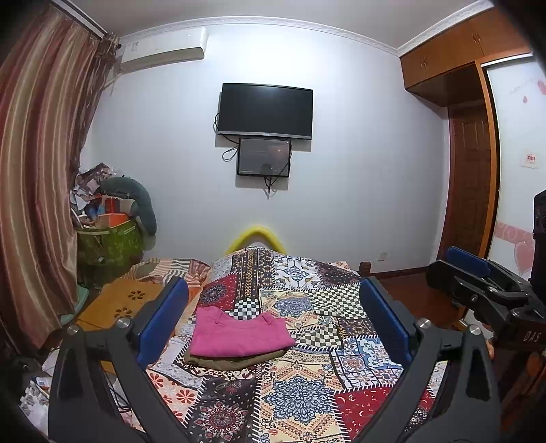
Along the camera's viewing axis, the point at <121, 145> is 141 cm out.
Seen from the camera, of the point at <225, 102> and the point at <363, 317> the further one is the point at <225, 102>.
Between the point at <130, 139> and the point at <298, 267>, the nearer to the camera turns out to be the point at <298, 267>.
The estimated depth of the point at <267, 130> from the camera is 148 cm.
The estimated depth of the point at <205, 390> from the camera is 32 cm.
